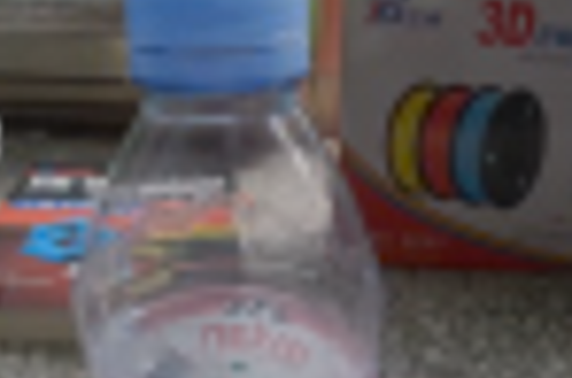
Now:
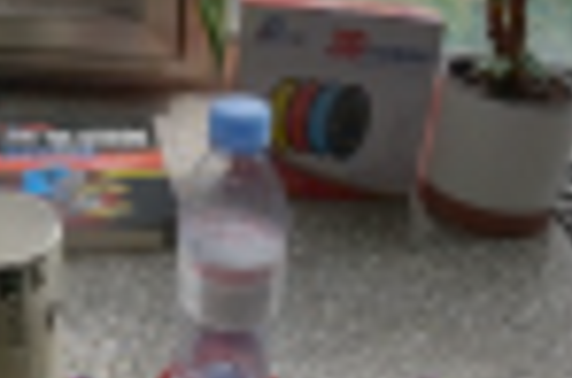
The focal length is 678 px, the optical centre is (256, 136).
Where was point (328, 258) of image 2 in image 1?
[486, 365]
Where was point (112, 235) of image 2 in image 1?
hidden
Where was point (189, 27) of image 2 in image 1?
hidden
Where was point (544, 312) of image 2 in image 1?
out of view
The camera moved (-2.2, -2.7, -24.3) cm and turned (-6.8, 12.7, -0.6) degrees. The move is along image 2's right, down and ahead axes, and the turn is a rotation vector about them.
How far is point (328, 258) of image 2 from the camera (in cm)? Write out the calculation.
Match in image 1: (486, 365)
Lens distortion: too large to triangulate
Estimated depth ≈ 62.3 cm
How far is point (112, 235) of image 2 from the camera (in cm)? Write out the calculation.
Match in image 1: hidden, so can't triangulate
Estimated depth ≈ 59.1 cm
